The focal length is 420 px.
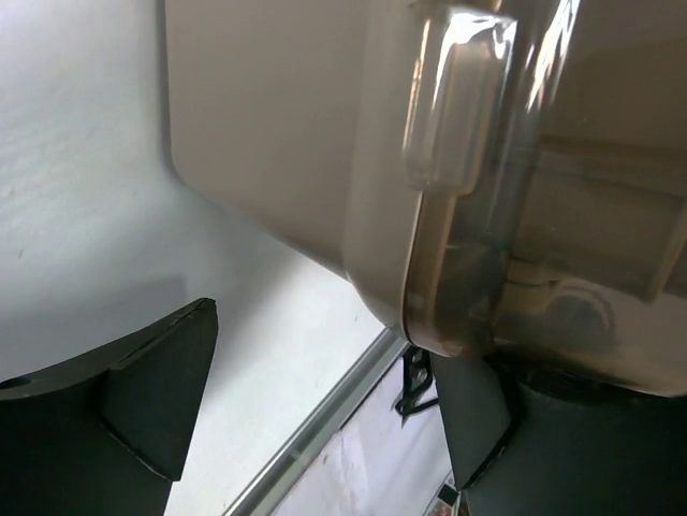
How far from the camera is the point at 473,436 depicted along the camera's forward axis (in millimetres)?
98

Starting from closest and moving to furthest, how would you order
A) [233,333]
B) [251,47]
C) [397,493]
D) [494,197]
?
1. [494,197]
2. [251,47]
3. [233,333]
4. [397,493]

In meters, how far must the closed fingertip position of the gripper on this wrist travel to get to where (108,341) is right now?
0.08

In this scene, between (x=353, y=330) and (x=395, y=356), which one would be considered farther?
(x=395, y=356)

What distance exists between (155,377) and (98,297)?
0.200 feet

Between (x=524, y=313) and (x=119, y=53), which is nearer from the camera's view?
(x=524, y=313)

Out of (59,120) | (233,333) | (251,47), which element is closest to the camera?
(251,47)

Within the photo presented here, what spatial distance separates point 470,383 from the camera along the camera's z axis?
0.10m

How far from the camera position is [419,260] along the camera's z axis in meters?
0.08

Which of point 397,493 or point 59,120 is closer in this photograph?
point 59,120

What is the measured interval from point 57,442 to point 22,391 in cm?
1.0

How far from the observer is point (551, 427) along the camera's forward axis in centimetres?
6.3

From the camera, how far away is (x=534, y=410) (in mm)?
69

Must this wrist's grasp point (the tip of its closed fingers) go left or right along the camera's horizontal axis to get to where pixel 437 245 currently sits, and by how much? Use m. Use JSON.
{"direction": "right", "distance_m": 0.024}

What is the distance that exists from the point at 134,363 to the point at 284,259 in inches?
5.19

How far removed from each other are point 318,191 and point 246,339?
0.450 feet

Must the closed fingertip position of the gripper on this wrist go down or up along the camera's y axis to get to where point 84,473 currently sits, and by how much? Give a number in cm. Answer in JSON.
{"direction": "down", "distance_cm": 2.1}

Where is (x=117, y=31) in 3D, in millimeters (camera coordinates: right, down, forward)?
(-65, -68, 123)

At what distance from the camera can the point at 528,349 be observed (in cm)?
8.3

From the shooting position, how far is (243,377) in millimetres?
222

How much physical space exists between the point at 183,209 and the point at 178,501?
15.3 cm

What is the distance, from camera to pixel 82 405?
72mm

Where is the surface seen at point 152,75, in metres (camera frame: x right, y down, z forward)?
(-0.059, -0.060, 0.135)

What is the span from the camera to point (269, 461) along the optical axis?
0.890ft

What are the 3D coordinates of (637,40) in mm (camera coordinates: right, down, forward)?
(44, -32, 60)

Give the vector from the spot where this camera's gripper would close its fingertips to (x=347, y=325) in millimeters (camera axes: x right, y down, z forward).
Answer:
(14, 27, 144)

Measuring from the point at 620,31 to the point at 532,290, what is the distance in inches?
1.70
